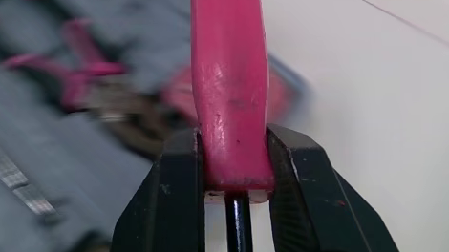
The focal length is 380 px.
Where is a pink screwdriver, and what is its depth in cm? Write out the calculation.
Position in the image: (224, 51)
Edge pixels: (200, 131), (264, 127)
Size in the image = sqrt((264 - 200)^2 + (131 - 127)^2) = 64 px
True size ≈ 1.6 cm
Depth = focal length * true size / size in the image = 380 * 1.6 / 64 = 9.5 cm
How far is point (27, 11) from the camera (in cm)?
22.0
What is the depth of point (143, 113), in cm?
19.2
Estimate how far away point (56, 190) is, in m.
0.165
